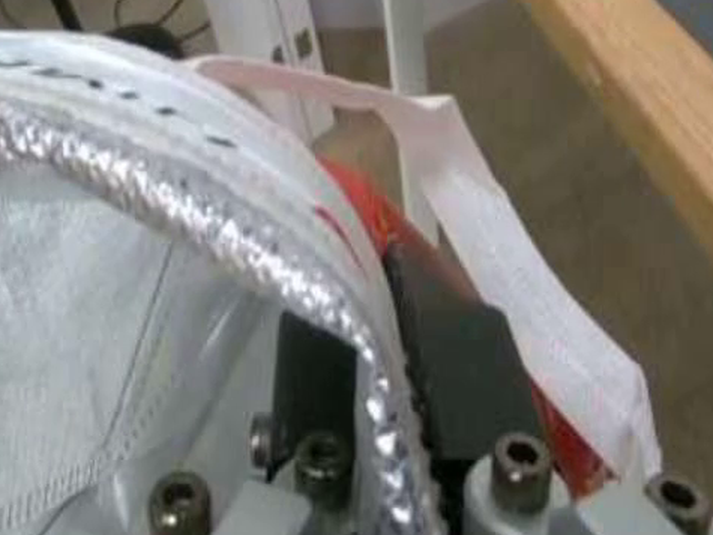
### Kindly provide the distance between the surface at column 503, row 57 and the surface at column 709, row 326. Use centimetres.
They're about 58.2 centimetres apart.

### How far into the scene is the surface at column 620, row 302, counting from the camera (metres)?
Somewhere near 1.097 metres.

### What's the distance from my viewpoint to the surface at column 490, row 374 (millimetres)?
Roughly 112 millimetres from the viewpoint.

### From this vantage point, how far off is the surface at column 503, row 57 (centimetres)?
Roughly 144.5 centimetres from the viewpoint.

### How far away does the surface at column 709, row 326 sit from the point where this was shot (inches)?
I'd estimate 41.2 inches.

